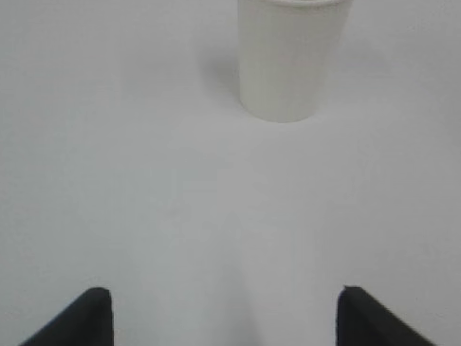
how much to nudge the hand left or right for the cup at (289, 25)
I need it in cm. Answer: Roughly 3.5 centimeters to the right for the cup at (289, 25).
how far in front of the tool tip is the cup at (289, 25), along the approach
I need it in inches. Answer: The cup at (289, 25): 6.4 inches.
